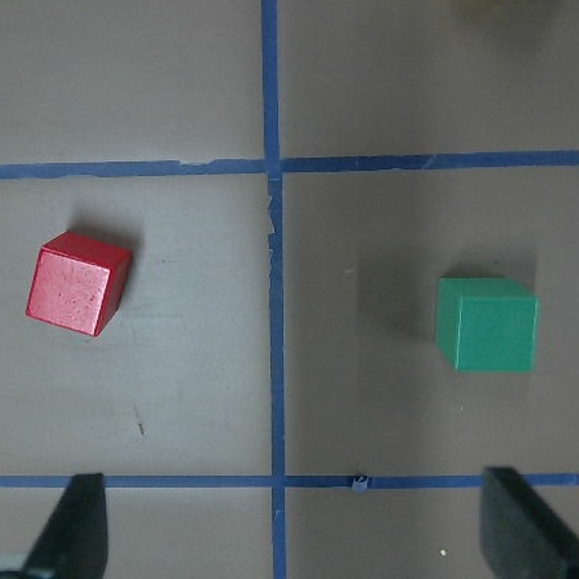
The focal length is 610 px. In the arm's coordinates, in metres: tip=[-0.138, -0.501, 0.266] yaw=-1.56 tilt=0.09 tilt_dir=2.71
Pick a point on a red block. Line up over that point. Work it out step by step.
Red block: at (80, 273)
Where the gripper would land: (275, 270)
Gap right in the picture ≈ -0.122 m
Gap up in the picture ≈ 0.010 m
Picture right, in the arm's axes = (cos(yaw), sin(yaw)) = (cos(-1.56), sin(-1.56)) = (0.011, -1.000)
Picture up, in the arm's axes = (-sin(yaw), cos(yaw)) = (1.000, 0.011)
Move = gap right × picture right + gap up × picture up = -0.122 × (0.011, -1.000) + 0.010 × (1.000, 0.011) = (0.009, 0.122) m
Target = tip + move = (-0.138, -0.501) + (0.009, 0.122) = (-0.129, -0.379) m
Length of the move = √(0.009² + 0.122²) = 0.122 m
Lined up before the move (within 0.02 m)? 0.122 ≥ 0.02, so no
